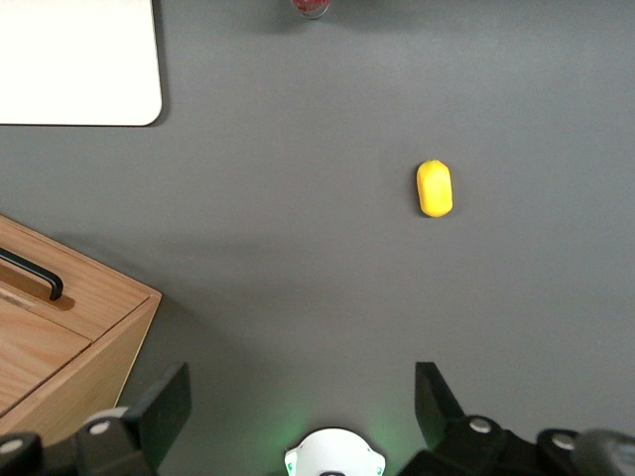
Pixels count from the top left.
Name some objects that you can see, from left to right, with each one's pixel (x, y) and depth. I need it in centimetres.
- white board: [63, 61]; 54.5 cm
- wooden drawer box: [69, 358]; 44.4 cm
- yellow block: [434, 180]; 52.7 cm

